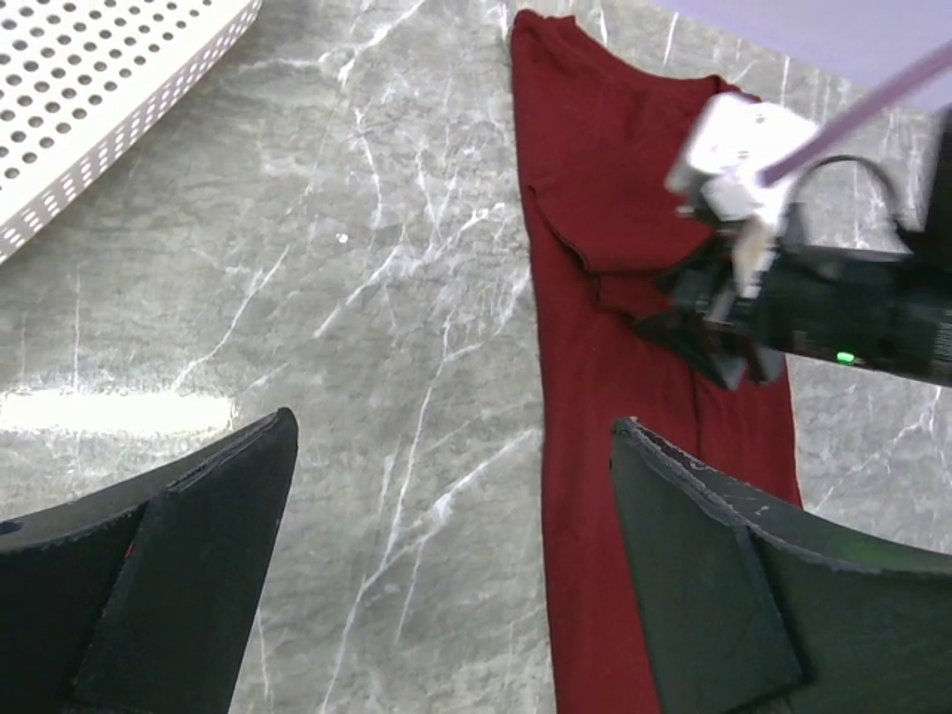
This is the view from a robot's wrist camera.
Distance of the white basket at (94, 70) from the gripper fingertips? 322 millimetres
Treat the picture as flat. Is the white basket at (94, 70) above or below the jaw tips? above
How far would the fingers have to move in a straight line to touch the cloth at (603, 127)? 392 millimetres
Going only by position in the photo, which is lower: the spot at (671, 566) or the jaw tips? the spot at (671, 566)
